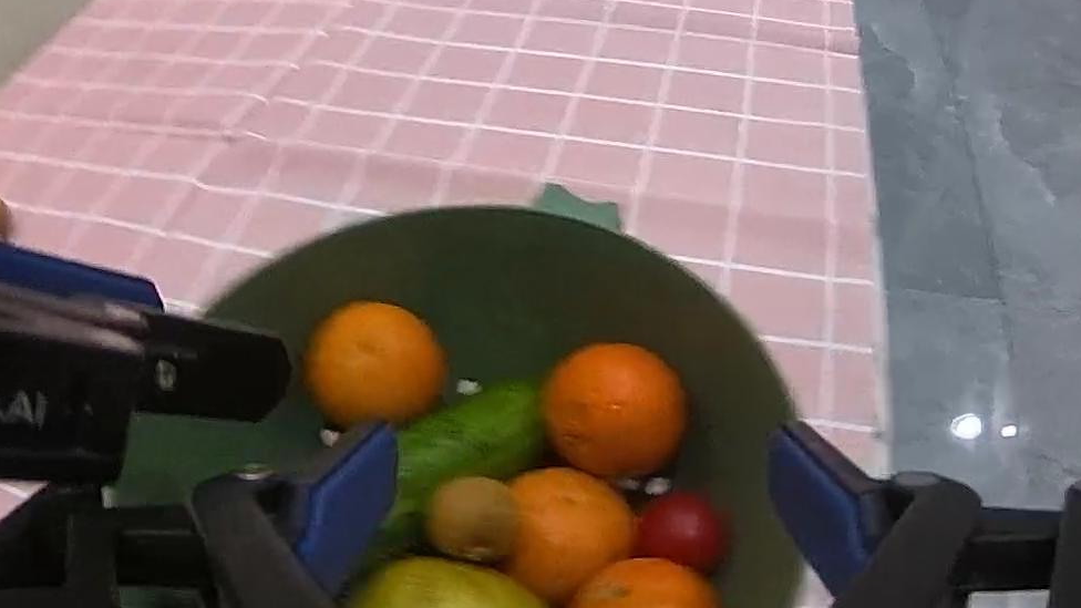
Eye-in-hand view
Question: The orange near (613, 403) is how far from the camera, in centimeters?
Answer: The camera is separated from the orange near (613, 403) by 25.0 centimeters.

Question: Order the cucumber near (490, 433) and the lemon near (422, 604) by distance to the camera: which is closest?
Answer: Between the cucumber near (490, 433) and the lemon near (422, 604), the one closer to the camera is the lemon.

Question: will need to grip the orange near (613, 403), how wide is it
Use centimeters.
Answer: For the orange near (613, 403), the width is 4.5 centimeters.

